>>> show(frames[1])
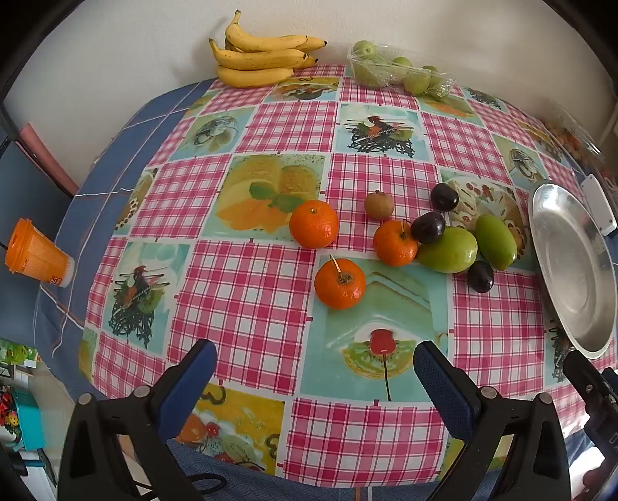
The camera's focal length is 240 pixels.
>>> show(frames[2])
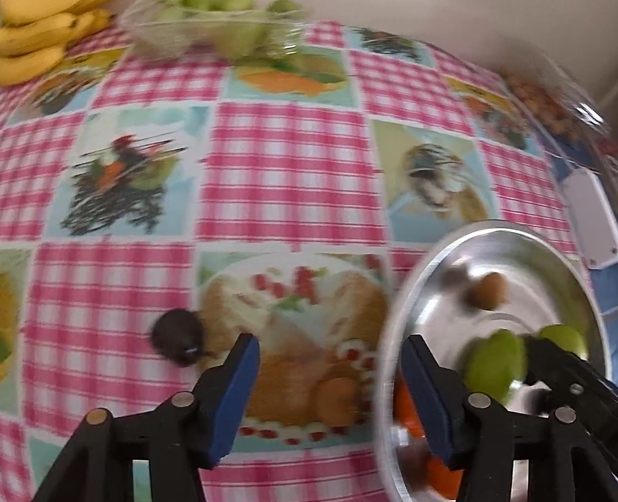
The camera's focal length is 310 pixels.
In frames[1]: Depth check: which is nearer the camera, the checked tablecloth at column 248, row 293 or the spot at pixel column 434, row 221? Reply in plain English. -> Between the checked tablecloth at column 248, row 293 and the spot at pixel column 434, row 221, the lens is nearest to the spot at pixel column 434, row 221.
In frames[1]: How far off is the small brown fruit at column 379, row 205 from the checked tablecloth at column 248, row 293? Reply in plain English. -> The estimated distance from the small brown fruit at column 379, row 205 to the checked tablecloth at column 248, row 293 is 135 millimetres.
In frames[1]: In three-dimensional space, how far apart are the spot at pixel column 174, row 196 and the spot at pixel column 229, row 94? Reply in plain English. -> The direct distance between the spot at pixel column 174, row 196 and the spot at pixel column 229, row 94 works out to 261 millimetres.
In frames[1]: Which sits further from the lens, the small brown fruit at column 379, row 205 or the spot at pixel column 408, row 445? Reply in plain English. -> Of the two, the spot at pixel column 408, row 445 and the small brown fruit at column 379, row 205, the farther is the small brown fruit at column 379, row 205.
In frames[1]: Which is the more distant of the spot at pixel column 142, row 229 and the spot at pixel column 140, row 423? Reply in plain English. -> Of the spot at pixel column 142, row 229 and the spot at pixel column 140, row 423, the camera is farther from the spot at pixel column 142, row 229.
